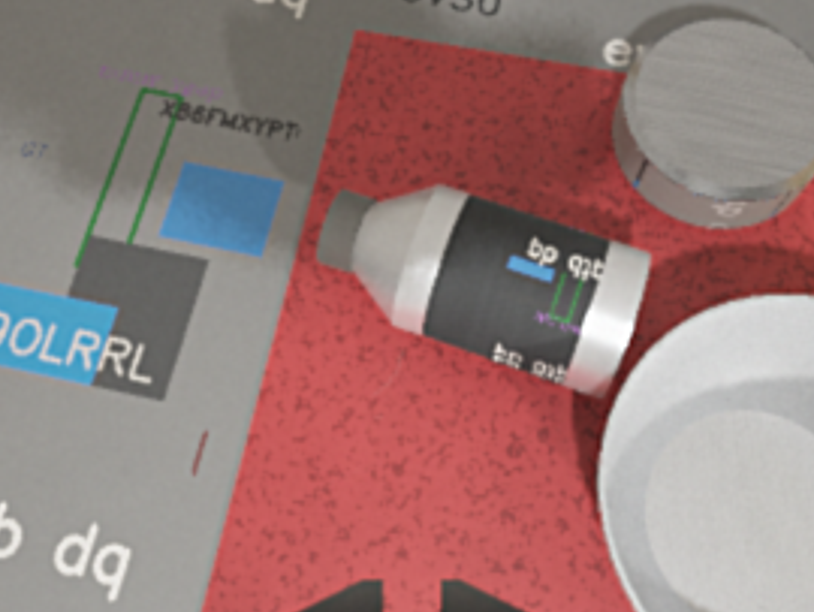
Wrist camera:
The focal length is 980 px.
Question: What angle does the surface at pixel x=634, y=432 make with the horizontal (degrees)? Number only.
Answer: 63

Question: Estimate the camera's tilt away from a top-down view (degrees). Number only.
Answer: 19

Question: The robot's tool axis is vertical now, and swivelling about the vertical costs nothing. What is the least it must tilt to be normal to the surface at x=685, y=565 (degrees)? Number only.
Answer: 0

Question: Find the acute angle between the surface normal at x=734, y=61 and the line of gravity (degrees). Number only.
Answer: 0

